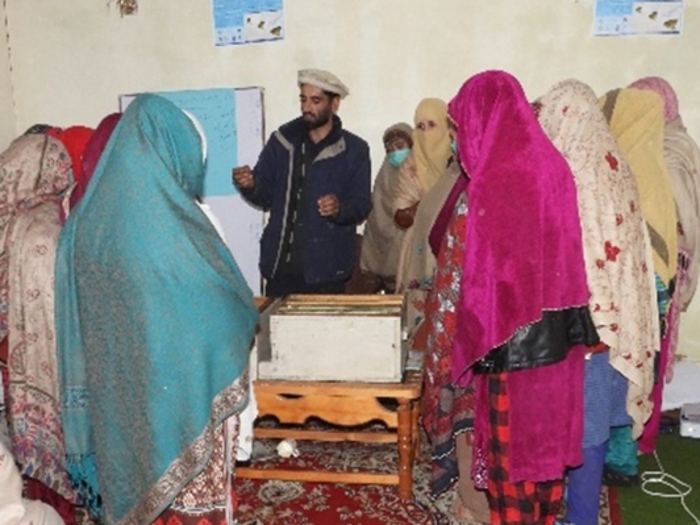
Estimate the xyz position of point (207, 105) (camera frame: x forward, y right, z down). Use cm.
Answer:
(453, -85, -94)

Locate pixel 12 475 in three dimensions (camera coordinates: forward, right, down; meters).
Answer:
(1.90, -0.86, 0.54)

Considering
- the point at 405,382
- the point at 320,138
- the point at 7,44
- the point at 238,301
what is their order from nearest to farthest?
the point at 238,301
the point at 405,382
the point at 320,138
the point at 7,44

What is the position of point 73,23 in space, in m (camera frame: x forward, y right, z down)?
(4.60, -1.69, -1.46)

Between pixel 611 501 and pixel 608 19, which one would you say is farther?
pixel 608 19

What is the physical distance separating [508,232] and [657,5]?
8.14ft

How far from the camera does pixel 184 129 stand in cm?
208

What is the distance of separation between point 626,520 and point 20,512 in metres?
2.18

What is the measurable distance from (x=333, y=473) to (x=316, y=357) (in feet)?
2.00

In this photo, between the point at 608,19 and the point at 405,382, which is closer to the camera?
the point at 405,382

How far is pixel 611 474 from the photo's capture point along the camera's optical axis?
3202 millimetres

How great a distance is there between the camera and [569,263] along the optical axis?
7.43ft

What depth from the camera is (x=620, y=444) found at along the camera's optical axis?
3.18m

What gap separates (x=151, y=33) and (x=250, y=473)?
273 centimetres

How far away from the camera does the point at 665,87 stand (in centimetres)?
373

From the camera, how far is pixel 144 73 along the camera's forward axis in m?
4.58

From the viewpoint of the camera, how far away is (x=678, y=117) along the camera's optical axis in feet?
12.2

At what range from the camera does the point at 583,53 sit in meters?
4.16

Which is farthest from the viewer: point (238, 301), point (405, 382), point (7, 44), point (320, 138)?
point (7, 44)

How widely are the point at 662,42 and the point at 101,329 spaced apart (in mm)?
3381

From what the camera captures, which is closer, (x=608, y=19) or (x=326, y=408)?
(x=326, y=408)

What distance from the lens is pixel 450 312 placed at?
257cm

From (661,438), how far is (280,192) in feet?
7.14
